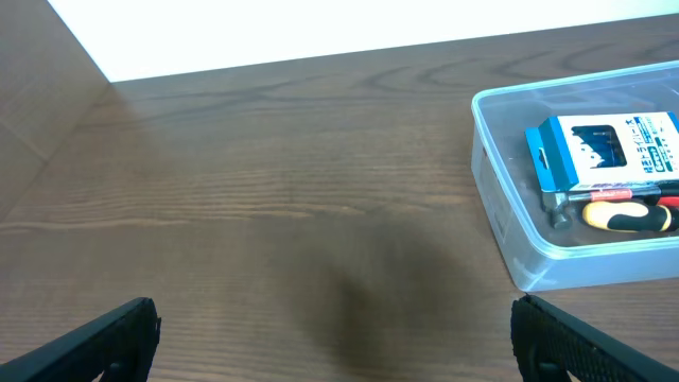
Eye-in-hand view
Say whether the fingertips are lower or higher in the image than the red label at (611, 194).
In the image, the fingertips appear lower than the red label at (611, 194).
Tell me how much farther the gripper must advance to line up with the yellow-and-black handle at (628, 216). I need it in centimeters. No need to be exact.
About 20 cm.
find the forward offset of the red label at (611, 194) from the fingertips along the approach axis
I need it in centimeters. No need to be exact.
Around 22 cm forward.
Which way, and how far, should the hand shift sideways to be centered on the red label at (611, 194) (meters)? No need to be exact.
Probably 0.26 m to the right.
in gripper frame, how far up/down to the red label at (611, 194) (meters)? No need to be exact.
Go 0.08 m down.
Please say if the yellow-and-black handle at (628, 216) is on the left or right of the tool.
It's right for the yellow-and-black handle at (628, 216).
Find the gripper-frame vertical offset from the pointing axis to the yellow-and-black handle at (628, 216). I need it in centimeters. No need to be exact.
Move the gripper 8 cm down.
